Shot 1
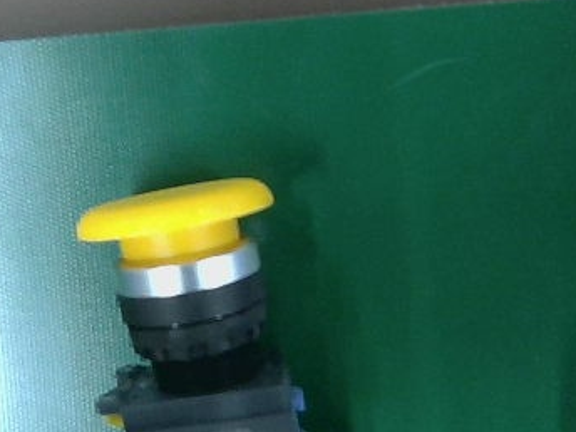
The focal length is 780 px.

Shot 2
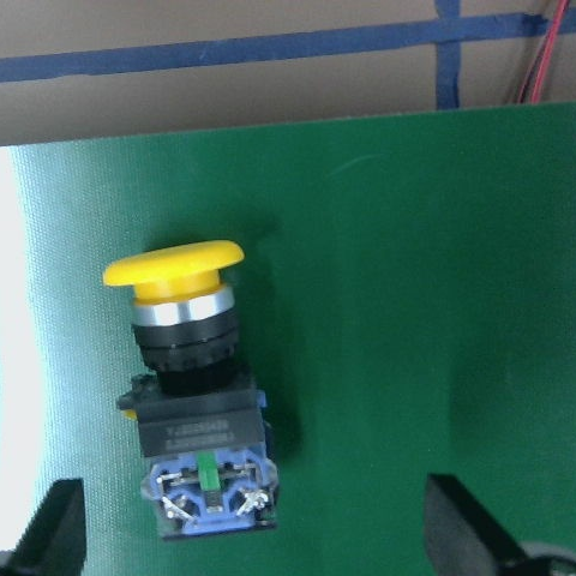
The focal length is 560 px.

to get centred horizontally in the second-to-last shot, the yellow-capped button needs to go right.
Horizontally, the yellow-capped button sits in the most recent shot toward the left.
